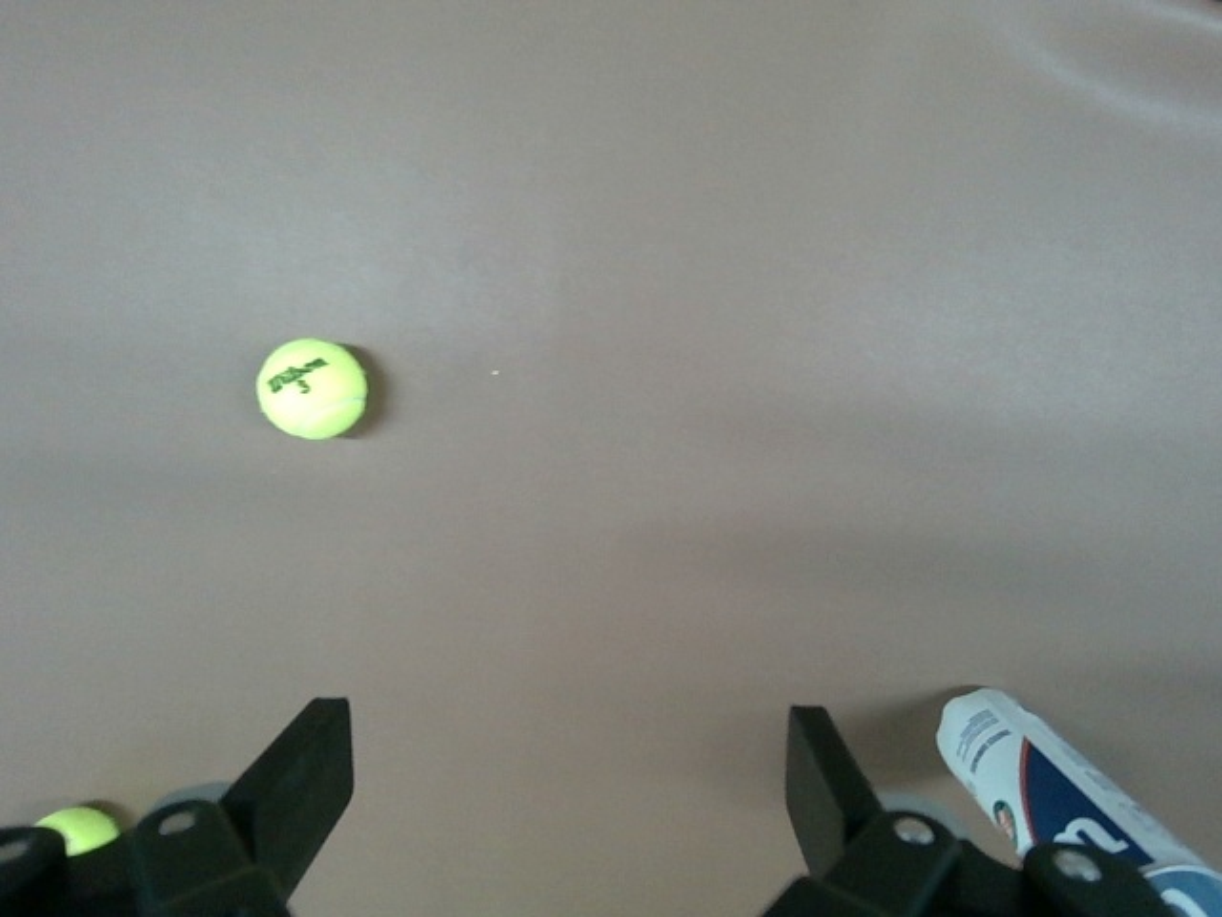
Tell me if the yellow-green tennis ball at (312, 383) would slide into a 5.5 cm opening without touching the sides. True or false?
Answer:
False.
How far away from the viewer does the yellow-green tennis ball at (312, 383) sit in cm? No need to be exact.
Answer:
About 48 cm.
